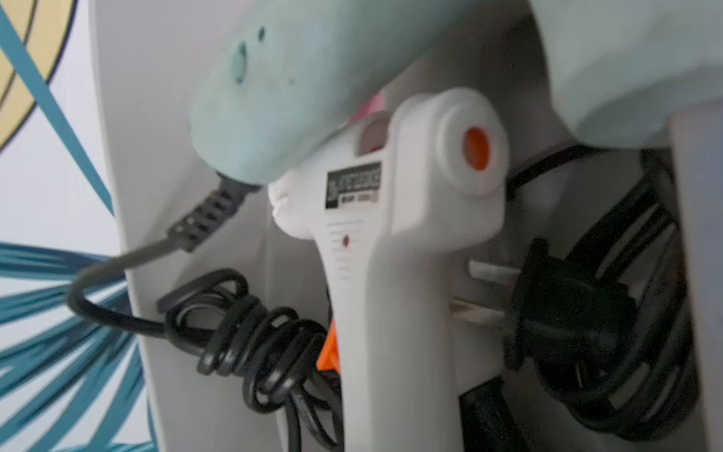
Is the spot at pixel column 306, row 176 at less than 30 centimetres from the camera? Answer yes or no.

Yes

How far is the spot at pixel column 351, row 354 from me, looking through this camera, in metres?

Close to 0.095 metres.

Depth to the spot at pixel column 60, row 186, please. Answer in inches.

I'd say 11.1 inches.

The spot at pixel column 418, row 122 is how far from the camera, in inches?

The camera is 3.5 inches from the spot at pixel column 418, row 122.

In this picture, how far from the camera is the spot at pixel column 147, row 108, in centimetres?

23.1 centimetres from the camera.

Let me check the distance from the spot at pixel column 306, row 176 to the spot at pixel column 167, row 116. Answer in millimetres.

137 millimetres

